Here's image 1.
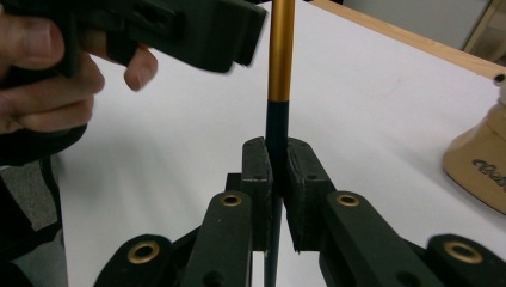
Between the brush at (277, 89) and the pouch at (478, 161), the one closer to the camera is the brush.
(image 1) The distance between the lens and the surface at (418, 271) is 1.8 in.
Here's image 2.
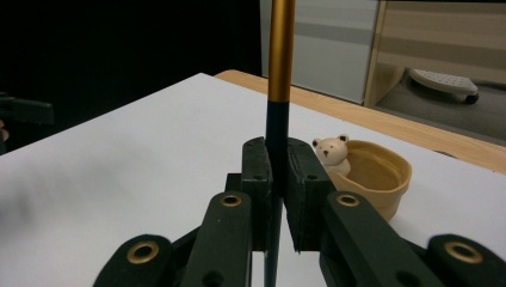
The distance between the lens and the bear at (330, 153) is 8.9 in.
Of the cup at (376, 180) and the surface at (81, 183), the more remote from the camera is the surface at (81, 183).
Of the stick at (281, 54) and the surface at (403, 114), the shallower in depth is the stick at (281, 54).
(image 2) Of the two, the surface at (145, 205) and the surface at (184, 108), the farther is the surface at (184, 108).
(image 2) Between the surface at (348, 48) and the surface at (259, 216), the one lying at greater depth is the surface at (348, 48).
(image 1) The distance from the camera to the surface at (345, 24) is 18.7 in.
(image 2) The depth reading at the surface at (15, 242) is 11.8 in.
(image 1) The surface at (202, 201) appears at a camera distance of 8.8 in.
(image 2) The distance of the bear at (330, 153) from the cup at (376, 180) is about 3.2 in.
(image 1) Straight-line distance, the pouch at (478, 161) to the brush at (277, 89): 8.1 in.
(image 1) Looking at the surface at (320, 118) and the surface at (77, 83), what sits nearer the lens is the surface at (77, 83).
